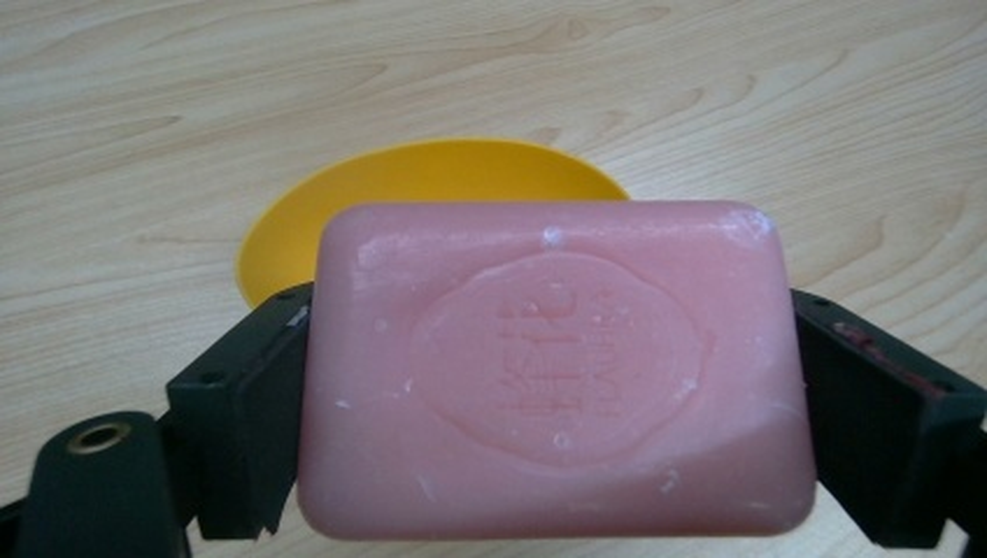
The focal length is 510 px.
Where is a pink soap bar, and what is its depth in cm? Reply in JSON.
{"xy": [557, 396], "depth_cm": 7.2}
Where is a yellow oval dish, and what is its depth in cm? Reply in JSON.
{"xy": [443, 168], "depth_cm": 17.9}
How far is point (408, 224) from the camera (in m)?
0.08
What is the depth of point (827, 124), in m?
0.27
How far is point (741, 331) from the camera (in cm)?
7.6
